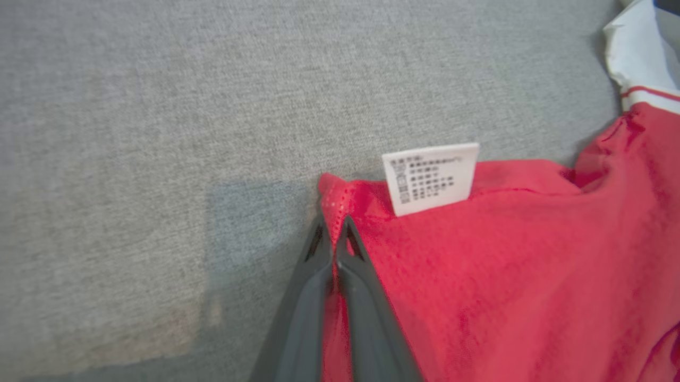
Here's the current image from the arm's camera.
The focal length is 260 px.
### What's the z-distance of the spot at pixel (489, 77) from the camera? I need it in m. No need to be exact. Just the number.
0.14

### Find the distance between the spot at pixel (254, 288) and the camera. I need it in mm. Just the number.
91

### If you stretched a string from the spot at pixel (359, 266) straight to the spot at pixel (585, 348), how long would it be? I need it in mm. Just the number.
128

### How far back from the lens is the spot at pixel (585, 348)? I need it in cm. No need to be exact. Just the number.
12

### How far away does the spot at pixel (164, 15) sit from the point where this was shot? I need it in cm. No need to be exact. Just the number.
10

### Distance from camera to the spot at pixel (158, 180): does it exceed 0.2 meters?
No

